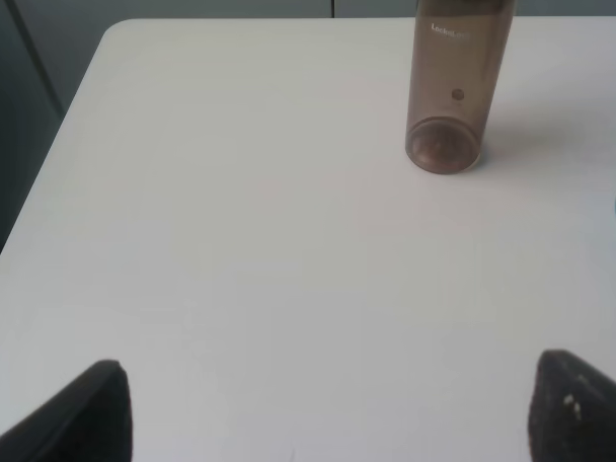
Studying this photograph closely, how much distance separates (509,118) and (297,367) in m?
0.300

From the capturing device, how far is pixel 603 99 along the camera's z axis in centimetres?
55.8

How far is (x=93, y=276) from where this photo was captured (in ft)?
1.443

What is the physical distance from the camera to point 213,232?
18.27 inches

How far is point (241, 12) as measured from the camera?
787mm

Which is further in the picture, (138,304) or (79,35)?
(79,35)

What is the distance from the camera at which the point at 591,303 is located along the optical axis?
0.424 metres

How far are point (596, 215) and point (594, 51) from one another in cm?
21.6

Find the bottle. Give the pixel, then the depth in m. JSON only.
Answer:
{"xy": [454, 79], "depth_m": 0.435}

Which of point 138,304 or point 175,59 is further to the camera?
point 175,59

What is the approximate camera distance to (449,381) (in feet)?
1.271

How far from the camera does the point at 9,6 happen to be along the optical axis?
2.662 feet

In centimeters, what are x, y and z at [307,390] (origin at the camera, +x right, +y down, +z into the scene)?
(0.0, 9.9, 38.4)

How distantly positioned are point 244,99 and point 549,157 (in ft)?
0.880

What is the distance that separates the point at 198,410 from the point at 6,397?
120 millimetres

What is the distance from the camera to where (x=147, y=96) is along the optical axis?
56.7 cm

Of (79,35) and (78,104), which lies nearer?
(78,104)

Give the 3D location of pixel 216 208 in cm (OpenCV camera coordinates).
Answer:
(-7.2, -1.8, 47.9)
